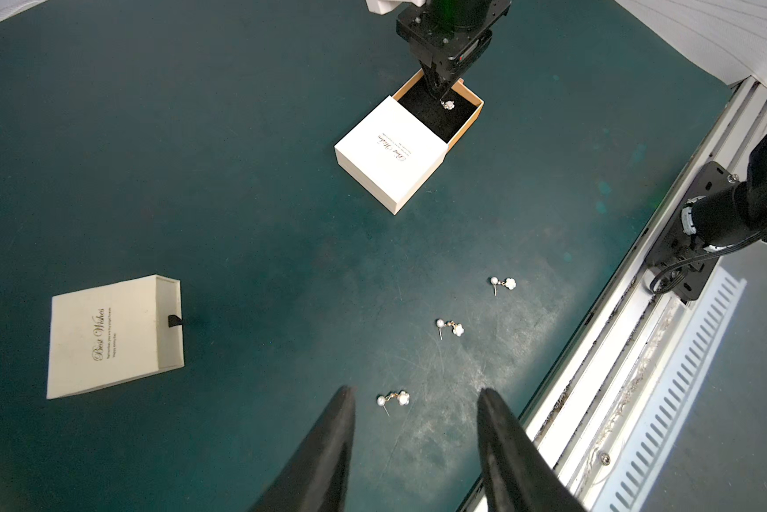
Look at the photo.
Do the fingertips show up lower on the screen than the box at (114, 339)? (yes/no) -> Yes.
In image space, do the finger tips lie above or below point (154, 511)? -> The finger tips appear above point (154, 511) in the image.
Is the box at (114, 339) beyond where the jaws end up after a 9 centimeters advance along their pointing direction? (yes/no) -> Yes
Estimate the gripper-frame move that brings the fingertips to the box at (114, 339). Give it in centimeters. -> You'd move 25.3 centimeters to the left, 9.6 centimeters down and 12.4 centimeters forward.
